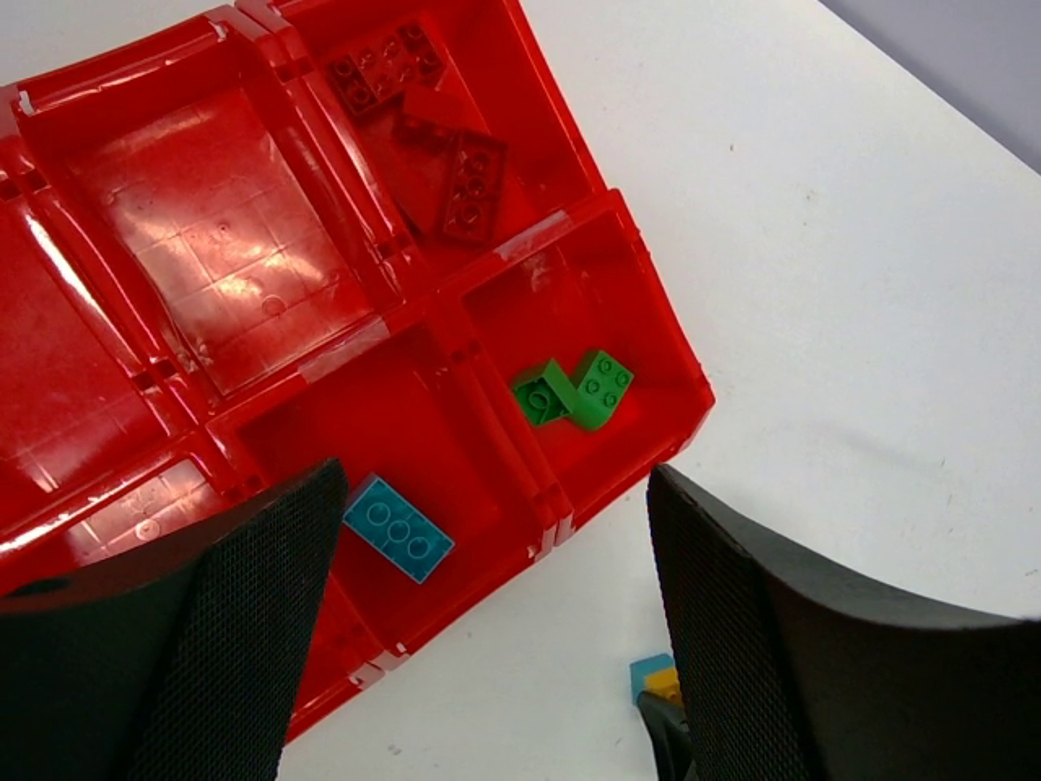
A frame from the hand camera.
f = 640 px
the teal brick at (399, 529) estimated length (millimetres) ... 63
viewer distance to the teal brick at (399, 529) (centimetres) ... 36.7
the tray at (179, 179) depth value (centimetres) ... 33.7
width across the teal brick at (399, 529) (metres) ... 0.033
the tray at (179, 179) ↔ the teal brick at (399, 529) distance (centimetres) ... 22.5
